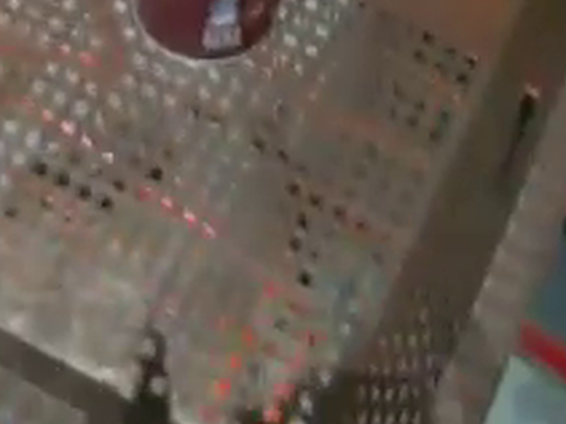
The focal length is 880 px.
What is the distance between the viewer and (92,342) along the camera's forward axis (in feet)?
1.207

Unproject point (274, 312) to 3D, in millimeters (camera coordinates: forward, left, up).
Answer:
(379, 3, -43)

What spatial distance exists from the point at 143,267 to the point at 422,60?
16.4 cm

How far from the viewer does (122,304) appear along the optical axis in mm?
374

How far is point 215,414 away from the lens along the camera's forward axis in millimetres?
363

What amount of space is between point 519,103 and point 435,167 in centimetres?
4.6

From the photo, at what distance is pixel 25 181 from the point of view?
38.4 cm

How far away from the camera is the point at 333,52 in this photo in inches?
16.51

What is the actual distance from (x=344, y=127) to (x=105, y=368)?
0.501ft

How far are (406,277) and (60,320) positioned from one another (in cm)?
14.8

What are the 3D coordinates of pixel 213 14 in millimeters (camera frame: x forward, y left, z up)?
(370, 29, 84)

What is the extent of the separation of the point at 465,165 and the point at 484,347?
119mm

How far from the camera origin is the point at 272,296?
0.381 metres

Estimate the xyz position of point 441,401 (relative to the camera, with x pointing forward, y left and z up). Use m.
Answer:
(0.287, -0.050, -0.060)

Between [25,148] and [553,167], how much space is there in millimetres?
222

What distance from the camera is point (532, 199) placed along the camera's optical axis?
0.320m

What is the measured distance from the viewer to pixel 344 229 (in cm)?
39.3

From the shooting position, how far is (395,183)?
0.402 meters
